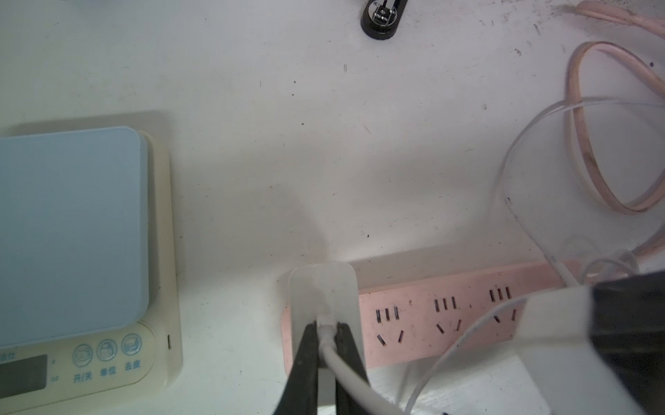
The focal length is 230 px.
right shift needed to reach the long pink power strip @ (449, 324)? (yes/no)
Yes.
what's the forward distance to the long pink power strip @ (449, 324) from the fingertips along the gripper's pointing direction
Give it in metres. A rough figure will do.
0.05
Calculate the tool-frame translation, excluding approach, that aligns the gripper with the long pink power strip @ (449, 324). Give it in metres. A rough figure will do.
right by 0.08; down by 0.05
